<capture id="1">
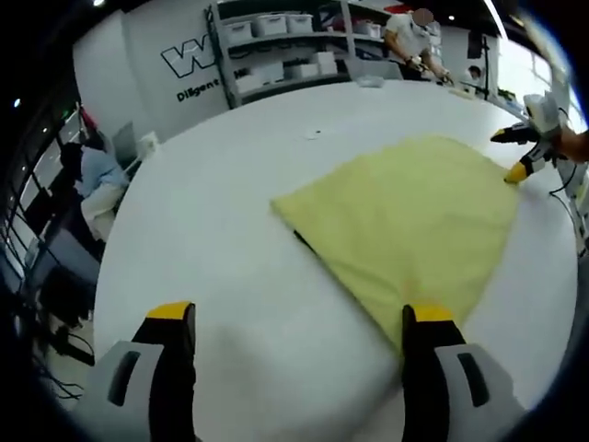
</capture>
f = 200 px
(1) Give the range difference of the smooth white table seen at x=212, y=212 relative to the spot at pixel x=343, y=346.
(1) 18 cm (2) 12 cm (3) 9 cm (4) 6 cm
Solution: 2
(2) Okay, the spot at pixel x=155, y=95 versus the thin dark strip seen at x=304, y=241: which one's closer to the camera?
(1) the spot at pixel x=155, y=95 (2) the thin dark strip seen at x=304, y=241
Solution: 2
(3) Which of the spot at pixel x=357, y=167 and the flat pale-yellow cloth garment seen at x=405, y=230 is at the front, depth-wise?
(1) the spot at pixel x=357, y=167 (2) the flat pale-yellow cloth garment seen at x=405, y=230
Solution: 2
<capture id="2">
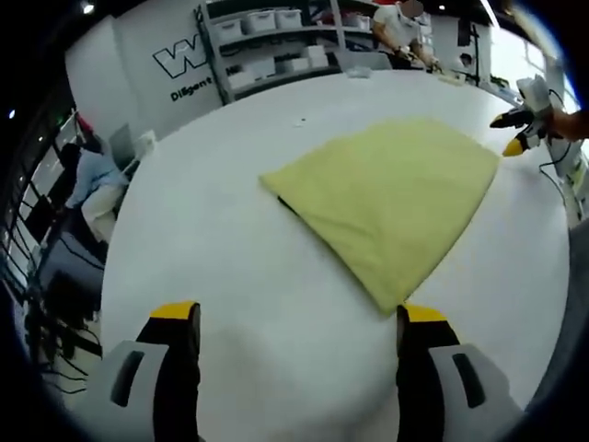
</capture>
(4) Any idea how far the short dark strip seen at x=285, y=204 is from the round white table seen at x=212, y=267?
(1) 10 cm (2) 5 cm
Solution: 1
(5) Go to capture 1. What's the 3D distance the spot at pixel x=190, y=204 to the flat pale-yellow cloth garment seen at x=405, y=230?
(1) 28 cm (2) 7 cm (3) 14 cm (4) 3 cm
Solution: 1
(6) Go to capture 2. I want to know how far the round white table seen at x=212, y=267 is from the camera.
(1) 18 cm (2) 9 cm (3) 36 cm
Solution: 1
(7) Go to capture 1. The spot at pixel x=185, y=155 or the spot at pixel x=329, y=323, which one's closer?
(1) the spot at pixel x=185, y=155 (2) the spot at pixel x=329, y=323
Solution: 2
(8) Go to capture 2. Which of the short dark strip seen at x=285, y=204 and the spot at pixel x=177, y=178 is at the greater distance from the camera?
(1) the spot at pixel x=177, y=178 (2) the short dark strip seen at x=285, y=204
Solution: 1
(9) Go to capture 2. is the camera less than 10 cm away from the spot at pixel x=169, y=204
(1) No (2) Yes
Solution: 1
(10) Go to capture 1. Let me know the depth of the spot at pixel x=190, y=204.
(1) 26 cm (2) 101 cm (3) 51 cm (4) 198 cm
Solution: 1
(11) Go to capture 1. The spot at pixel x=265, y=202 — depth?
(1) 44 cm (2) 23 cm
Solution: 2
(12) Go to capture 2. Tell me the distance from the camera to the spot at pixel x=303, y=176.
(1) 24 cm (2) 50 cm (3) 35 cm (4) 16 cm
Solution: 1
